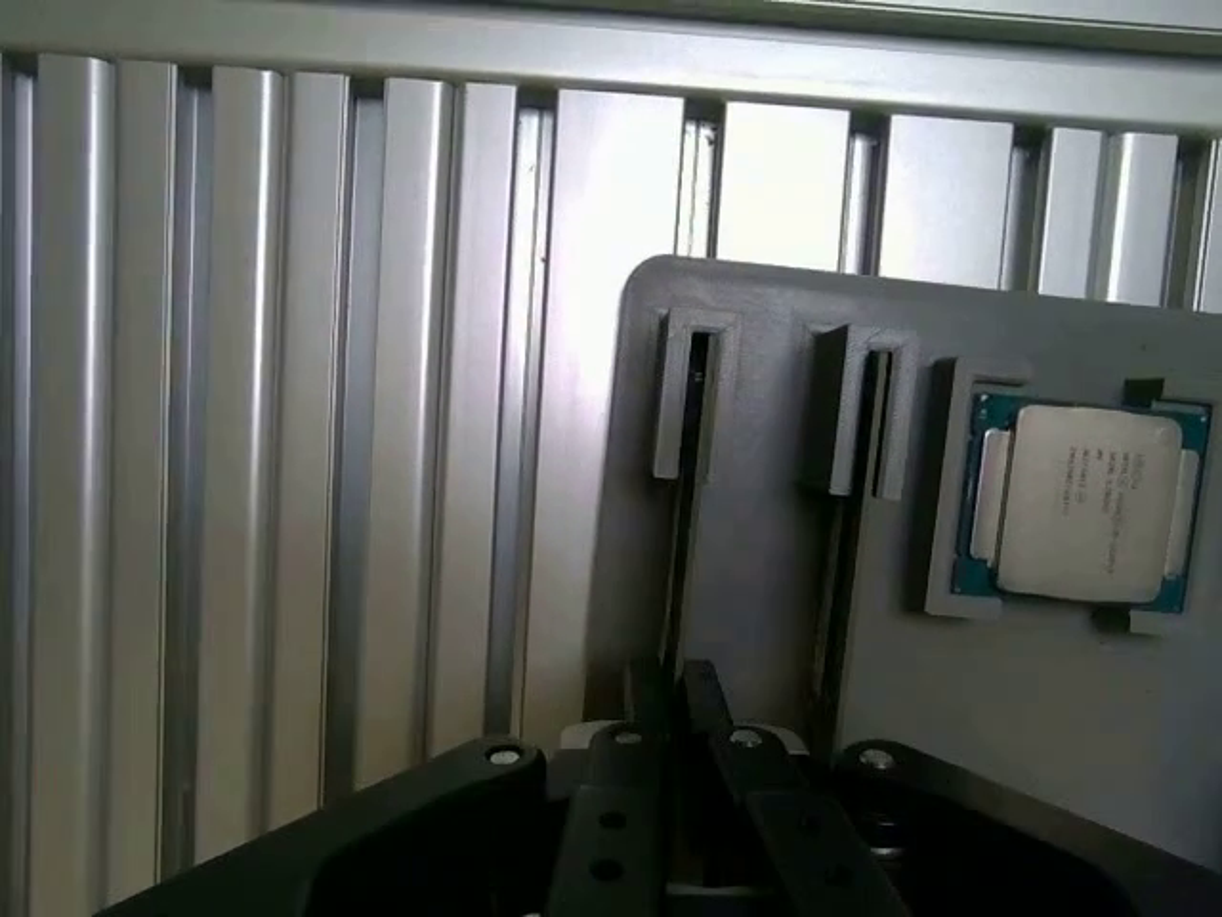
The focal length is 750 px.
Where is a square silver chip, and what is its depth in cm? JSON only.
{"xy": [1093, 482], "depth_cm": 16.0}
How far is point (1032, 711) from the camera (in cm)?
17.6
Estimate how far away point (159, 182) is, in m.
0.176
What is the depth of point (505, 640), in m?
0.184
